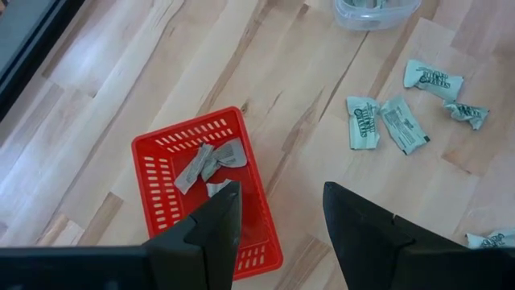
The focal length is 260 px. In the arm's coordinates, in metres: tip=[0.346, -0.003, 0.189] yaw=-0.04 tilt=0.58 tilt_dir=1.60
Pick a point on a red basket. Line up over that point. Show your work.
Red basket: pixel (202, 189)
Going straight down, the gripper lands at: (276, 203)
Error right in the picture ≈ -0.083 m
Error up in the picture ≈ 0.015 m
Picture right, in the arm's axes = (cos(yaw), sin(yaw)) = (cos(-0.04), sin(-0.04)) = (0.999, -0.040)
Picture up, in the arm's axes = (-sin(yaw), cos(yaw)) = (0.040, 0.999)
Move = error right × picture right + error up × picture up = -0.083 × (0.999, -0.040) + 0.015 × (0.040, 0.999) = (-0.082, 0.018) m
Target = tip + move = (0.346, -0.003) + (-0.082, 0.018) = (0.264, 0.015) m
Distance to move = √((-0.082)² + 0.018²) = 0.084 m
Lined up before the move (within 0.02 m)? 0.084 ≥ 0.02, so no
